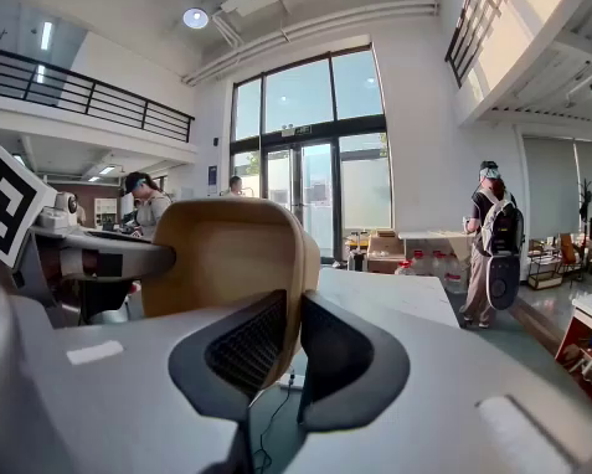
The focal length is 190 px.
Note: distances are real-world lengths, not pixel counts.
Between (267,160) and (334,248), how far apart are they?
225.7 cm

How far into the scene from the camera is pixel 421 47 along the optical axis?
1.818 metres

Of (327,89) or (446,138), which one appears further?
(327,89)

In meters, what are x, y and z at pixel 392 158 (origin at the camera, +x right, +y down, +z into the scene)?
(1.519, -1.176, 2.536)

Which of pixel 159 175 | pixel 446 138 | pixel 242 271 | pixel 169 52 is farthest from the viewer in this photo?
pixel 159 175

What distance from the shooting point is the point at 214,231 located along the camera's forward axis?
6.29 inches

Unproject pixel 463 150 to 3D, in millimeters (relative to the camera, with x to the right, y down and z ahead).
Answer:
(2515, -1160, 2025)

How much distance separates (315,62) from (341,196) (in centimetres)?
293.6

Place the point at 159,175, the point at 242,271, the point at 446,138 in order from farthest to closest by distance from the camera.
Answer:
the point at 159,175
the point at 446,138
the point at 242,271

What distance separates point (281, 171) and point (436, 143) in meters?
2.830

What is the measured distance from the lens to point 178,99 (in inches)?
134.92

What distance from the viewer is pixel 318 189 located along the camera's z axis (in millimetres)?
3383

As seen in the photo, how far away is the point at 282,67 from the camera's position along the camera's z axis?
10.234 ft

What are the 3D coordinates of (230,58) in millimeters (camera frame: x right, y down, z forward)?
(-1544, -3962, 2942)

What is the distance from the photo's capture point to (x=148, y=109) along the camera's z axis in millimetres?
2880

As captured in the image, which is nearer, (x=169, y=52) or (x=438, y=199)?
(x=438, y=199)

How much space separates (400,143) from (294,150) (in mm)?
1950

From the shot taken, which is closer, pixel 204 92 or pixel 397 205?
pixel 397 205

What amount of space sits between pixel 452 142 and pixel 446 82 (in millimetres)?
1041

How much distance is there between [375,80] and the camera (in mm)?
2513

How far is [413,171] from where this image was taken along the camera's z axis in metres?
2.431

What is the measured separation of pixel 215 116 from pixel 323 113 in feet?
8.695

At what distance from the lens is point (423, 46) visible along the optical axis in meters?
1.789
